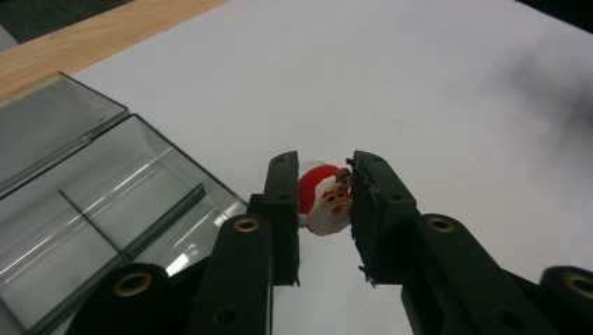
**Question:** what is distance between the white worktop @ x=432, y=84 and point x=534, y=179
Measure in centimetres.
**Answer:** About 12.7cm apart.

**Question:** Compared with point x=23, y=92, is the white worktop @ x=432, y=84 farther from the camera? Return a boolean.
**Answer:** True

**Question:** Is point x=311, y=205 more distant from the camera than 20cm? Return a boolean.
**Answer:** False

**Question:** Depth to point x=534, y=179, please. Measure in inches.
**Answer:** 10.2in from the camera.

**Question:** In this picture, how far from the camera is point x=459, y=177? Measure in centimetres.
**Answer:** It's roughly 25.1cm from the lens.

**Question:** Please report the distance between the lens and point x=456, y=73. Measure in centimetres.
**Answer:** 32.7cm from the camera.

